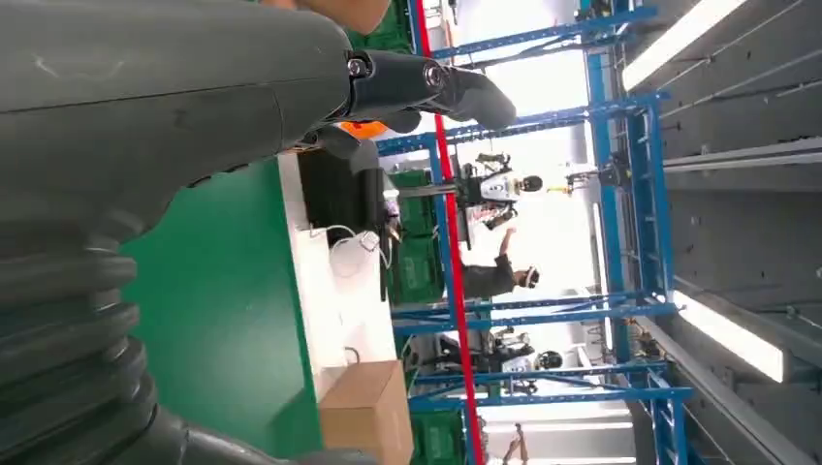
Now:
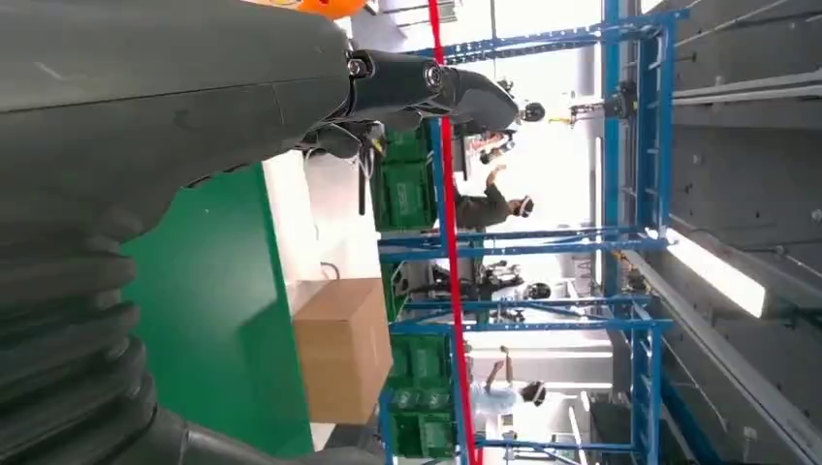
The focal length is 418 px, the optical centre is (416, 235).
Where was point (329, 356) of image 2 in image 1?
[353, 445]
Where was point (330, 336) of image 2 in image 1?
[354, 423]
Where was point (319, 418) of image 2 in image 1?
out of view
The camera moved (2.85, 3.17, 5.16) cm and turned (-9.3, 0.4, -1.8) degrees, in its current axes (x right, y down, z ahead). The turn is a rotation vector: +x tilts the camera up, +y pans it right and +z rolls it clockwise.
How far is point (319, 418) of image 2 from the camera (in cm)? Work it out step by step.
Same point in image 1: out of view, so can't triangulate
Estimated depth: about 76.9 cm
